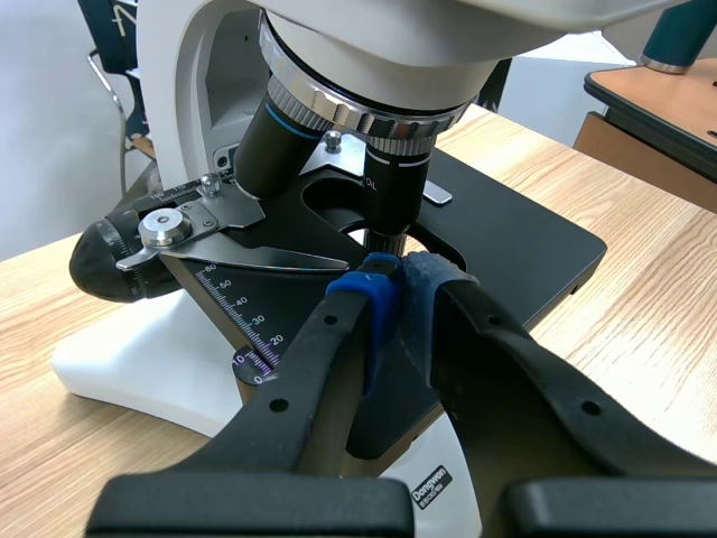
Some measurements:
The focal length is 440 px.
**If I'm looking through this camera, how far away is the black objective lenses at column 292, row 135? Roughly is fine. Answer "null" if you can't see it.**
~13 centimetres.

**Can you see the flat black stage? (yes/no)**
Yes.

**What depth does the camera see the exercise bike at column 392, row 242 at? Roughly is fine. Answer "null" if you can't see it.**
null

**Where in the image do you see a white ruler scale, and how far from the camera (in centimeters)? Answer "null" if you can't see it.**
column 241, row 315, 14 centimetres

